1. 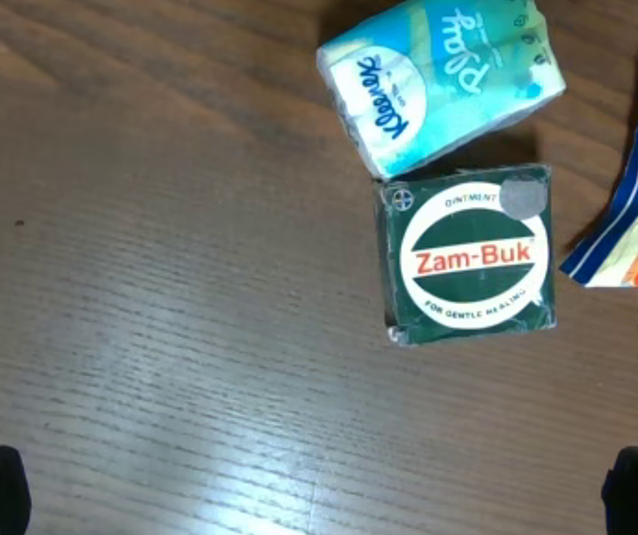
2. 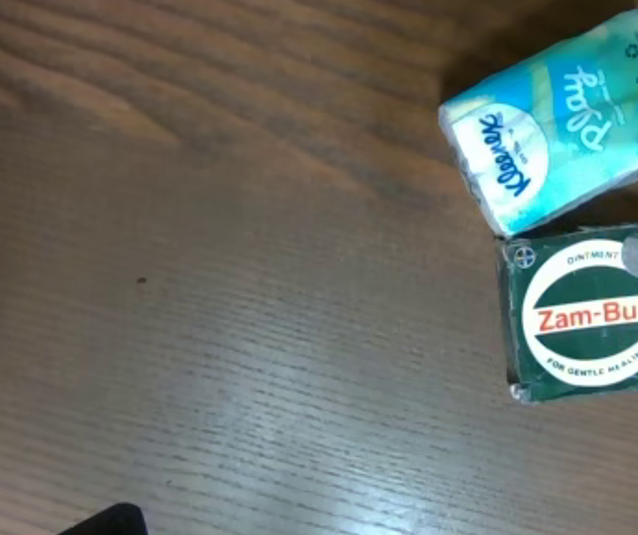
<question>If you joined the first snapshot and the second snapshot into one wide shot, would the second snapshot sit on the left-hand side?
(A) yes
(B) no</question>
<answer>A</answer>
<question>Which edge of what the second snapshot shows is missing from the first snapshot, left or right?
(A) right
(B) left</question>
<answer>B</answer>
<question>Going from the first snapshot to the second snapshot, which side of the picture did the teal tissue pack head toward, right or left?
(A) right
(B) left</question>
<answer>A</answer>
